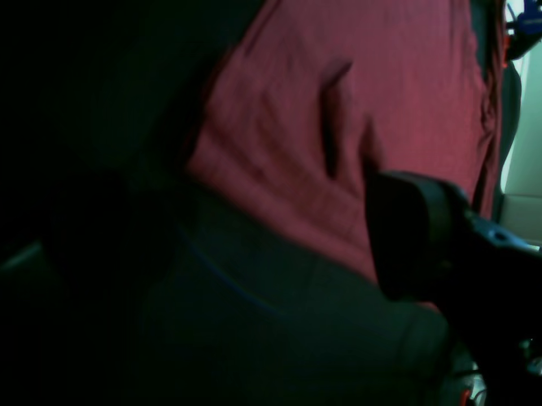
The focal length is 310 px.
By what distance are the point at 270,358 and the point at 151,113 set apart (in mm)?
173

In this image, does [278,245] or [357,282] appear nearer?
[278,245]

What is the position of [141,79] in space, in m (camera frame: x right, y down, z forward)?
(-0.058, -0.056, 0.135)

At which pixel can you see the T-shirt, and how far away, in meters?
[338, 113], 0.233 meters

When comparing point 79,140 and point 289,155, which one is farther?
point 289,155

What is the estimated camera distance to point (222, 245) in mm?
173

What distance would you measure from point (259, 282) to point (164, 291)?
65 millimetres

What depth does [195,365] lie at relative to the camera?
166 mm

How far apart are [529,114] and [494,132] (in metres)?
0.329

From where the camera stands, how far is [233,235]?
17.7 centimetres

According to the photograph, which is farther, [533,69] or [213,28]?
[533,69]

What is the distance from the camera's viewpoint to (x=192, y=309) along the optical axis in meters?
0.163

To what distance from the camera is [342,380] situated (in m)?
0.278

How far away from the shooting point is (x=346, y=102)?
0.772 feet

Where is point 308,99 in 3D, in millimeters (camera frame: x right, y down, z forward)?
(25, -72, 215)

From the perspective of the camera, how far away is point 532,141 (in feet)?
2.481

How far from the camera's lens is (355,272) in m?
0.274
